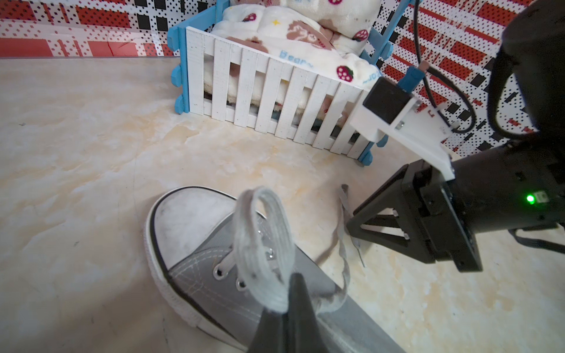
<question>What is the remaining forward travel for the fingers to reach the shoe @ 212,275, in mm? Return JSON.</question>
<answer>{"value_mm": 24}</answer>
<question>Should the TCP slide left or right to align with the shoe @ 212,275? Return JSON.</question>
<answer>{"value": "left"}</answer>
